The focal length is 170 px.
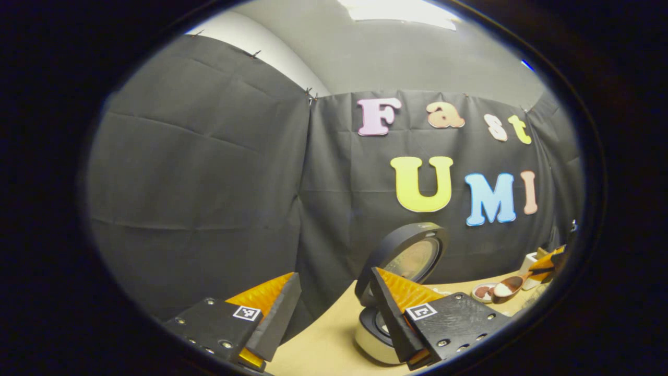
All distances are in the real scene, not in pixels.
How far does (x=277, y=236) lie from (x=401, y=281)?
85.5cm

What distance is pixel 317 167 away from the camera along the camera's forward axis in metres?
1.077

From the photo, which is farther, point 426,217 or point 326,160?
point 326,160

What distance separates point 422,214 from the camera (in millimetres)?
791

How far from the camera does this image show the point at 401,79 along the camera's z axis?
207.2 centimetres

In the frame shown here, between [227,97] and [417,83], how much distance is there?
290.5cm

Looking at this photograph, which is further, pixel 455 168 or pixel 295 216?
pixel 295 216

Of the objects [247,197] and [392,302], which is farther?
[247,197]

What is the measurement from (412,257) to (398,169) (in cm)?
65.6

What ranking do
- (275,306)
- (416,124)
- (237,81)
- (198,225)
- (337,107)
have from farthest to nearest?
(337,107)
(416,124)
(237,81)
(198,225)
(275,306)

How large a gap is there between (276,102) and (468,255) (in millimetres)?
1566

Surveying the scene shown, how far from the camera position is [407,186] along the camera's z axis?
0.850 m

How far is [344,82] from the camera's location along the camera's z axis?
2.535 m

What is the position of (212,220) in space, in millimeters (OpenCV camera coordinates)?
(-498, 142, 538)

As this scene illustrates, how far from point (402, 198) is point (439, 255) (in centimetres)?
51.9

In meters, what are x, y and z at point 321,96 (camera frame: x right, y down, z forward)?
(-0.117, -0.998, 1.335)

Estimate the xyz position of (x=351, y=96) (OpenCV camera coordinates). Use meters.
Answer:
(0.141, -0.865, 1.155)

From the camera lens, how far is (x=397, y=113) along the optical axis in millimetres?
982

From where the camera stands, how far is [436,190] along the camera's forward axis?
30.99 inches

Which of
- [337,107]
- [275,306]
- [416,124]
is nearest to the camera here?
[275,306]

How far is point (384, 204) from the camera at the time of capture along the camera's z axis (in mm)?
883

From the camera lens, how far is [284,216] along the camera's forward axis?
36.36 inches

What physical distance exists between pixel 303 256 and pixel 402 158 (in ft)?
3.040
